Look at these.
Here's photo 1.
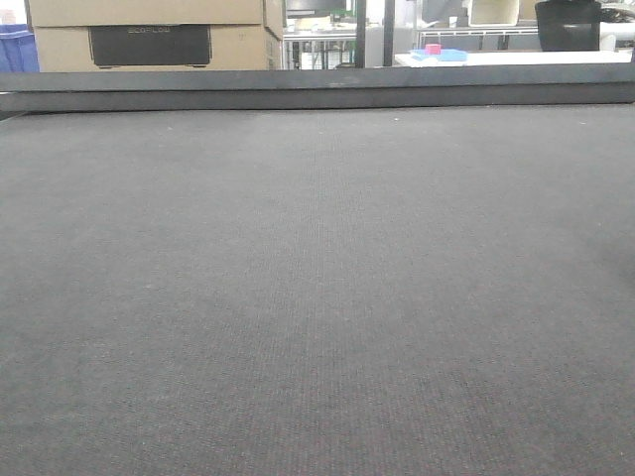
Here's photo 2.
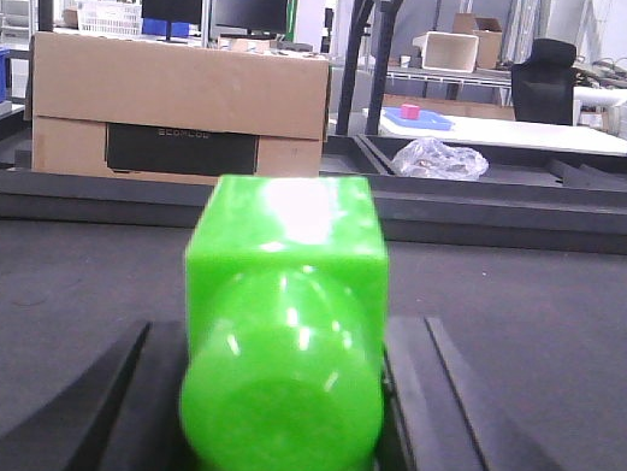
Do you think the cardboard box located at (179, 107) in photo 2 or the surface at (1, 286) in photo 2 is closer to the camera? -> surface at (1, 286) in photo 2
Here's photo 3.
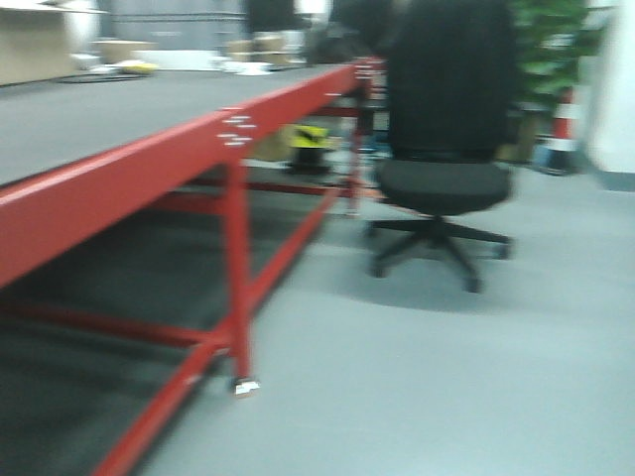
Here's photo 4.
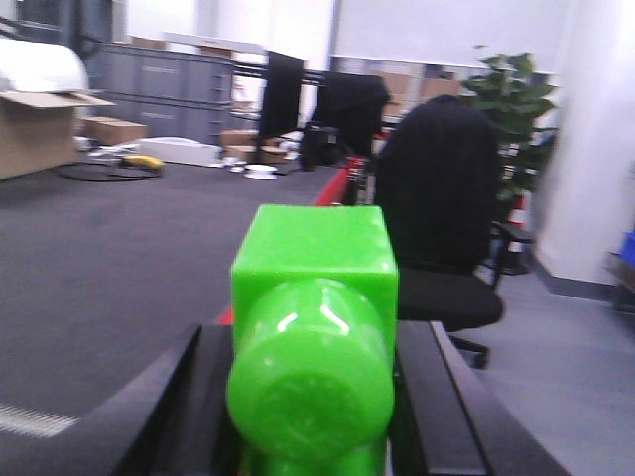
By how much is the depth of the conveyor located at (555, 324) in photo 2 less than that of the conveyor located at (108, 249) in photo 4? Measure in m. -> 0.210
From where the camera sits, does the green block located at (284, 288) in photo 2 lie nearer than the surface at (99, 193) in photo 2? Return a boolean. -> True
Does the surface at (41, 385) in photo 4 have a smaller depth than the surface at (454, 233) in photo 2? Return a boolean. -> True
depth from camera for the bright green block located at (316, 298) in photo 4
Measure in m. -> 0.089
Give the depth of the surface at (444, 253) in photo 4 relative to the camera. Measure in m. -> 2.075
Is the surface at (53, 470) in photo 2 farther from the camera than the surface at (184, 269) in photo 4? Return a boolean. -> False
